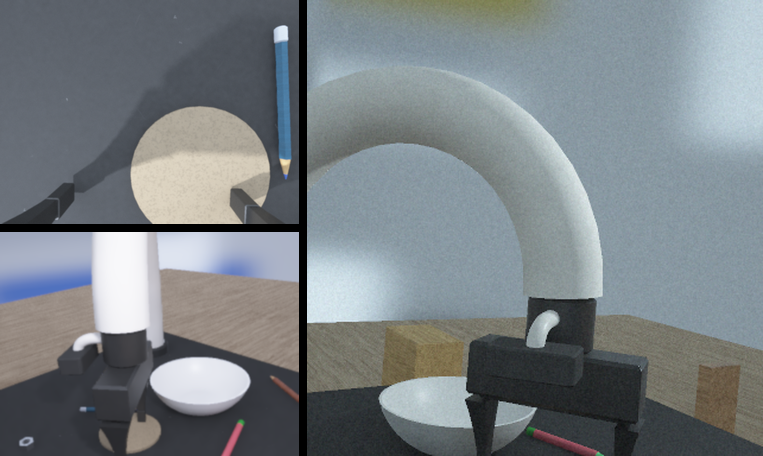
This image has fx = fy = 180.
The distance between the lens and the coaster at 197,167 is 13 cm.
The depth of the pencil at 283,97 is 12 cm.
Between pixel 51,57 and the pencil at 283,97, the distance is 16 cm.
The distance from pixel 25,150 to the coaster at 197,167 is 13 cm.
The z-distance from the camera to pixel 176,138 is 13 cm.
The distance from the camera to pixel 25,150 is 13 cm.
